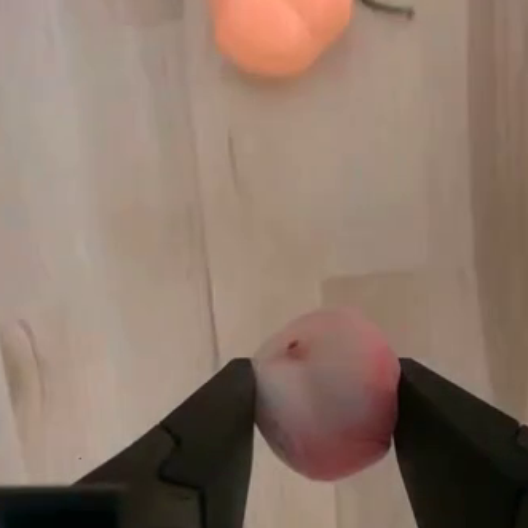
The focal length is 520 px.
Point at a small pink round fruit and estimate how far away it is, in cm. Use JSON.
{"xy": [326, 361], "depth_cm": 10.1}
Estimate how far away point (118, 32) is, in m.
0.198
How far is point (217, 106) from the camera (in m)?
0.206
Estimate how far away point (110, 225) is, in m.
0.212
